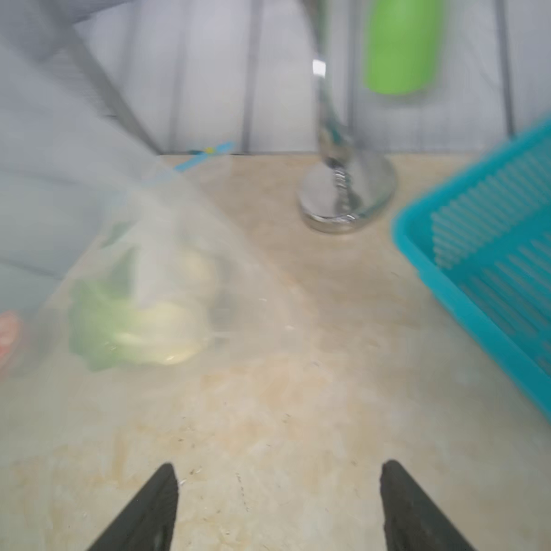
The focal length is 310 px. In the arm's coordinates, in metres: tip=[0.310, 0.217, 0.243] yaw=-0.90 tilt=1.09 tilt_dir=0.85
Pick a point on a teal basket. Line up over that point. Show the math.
Teal basket: pixel (541, 247)
Where the gripper would land: (368, 500)
Gap right in the image ≈ 0.212 m
Gap up in the image ≈ 0.209 m
Image right, in the arm's axes = (cos(yaw), sin(yaw)) = (cos(-0.90), sin(-0.90)) = (0.622, -0.783)
Image up, in the arm's axes = (-sin(yaw), cos(yaw)) = (0.783, 0.622)
Move = gap right · image right + gap up · image up = 0.212 · (0.622, -0.783) + 0.209 · (0.783, 0.622) = (0.296, -0.036) m
Goal = tip + move = (0.310, 0.217) + (0.296, -0.036) = (0.606, 0.181) m
Distance to move = √(0.296² + (-0.036)²) = 0.298 m
Lined up before the move (within 0.02 m)? 0.298 ≥ 0.02, so no
